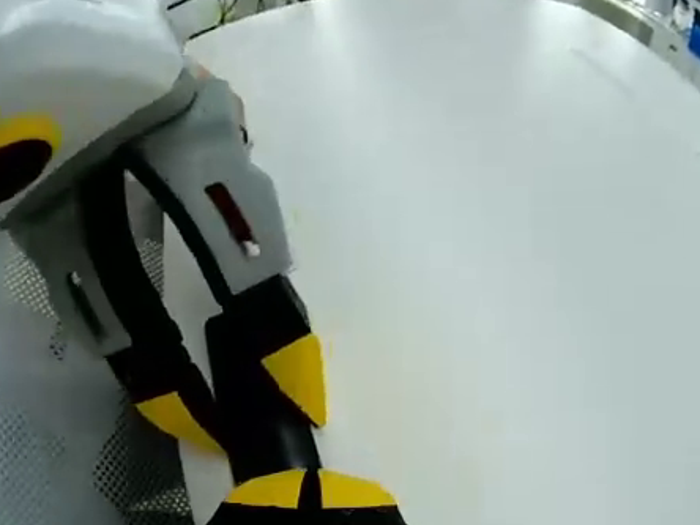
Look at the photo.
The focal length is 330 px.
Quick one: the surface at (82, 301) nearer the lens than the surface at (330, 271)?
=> Yes
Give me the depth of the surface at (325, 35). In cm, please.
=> 38.5
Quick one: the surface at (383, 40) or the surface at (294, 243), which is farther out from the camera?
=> surface at (383, 40)
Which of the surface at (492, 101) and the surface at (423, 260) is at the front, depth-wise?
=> surface at (423, 260)
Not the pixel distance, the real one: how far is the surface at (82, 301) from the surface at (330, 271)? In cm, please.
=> 12.0
